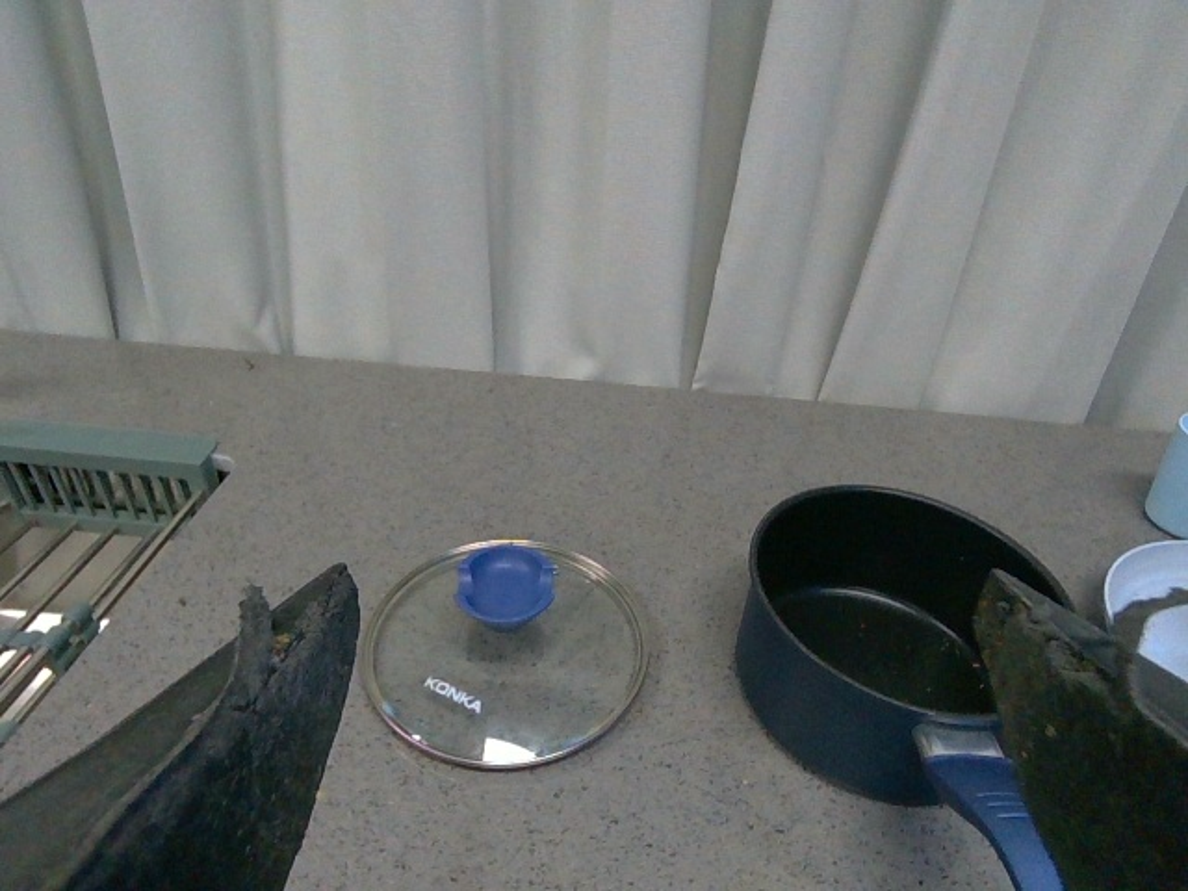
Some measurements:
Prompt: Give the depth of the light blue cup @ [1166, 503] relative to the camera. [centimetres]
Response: Roughly 58.5cm

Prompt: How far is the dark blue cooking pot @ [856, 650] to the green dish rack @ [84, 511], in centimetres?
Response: Roughly 62.8cm

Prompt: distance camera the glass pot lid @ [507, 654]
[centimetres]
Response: Roughly 44.2cm

